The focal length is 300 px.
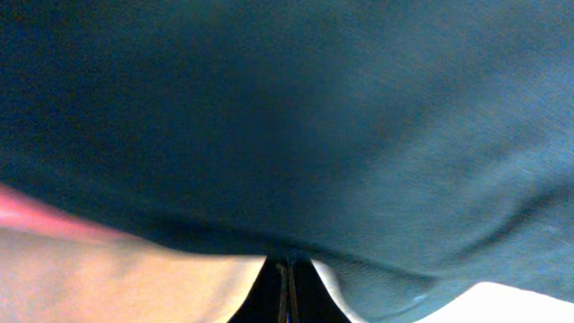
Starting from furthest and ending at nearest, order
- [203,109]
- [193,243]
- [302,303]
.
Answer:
[193,243] → [203,109] → [302,303]

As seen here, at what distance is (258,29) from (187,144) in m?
0.042

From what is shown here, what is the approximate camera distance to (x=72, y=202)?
9.4 centimetres

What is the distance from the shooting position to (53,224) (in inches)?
3.95

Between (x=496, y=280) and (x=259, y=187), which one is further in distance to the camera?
(x=496, y=280)

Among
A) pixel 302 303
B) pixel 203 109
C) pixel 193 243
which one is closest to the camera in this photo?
pixel 302 303

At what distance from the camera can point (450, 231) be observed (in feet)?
0.370

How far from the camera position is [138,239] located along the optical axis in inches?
4.26

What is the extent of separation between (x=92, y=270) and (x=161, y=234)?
0.036 m

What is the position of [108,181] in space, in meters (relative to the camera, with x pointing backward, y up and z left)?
(-0.092, -0.006, 0.057)

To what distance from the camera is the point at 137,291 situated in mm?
117

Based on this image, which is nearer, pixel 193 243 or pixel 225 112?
pixel 225 112

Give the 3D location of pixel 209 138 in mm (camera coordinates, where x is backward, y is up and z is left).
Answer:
(-89, 7, 24)

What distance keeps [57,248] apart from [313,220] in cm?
9.6

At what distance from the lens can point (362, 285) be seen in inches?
4.88

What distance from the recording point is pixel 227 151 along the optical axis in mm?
91

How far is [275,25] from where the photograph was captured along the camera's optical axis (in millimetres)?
66

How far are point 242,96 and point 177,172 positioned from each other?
0.114 feet

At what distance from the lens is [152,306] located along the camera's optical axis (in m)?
0.120

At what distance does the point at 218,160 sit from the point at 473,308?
0.128 m

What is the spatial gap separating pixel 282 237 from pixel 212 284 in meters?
0.036

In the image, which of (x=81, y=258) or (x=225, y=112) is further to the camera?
(x=81, y=258)

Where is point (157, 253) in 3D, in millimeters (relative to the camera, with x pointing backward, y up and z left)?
(-111, -35, 49)
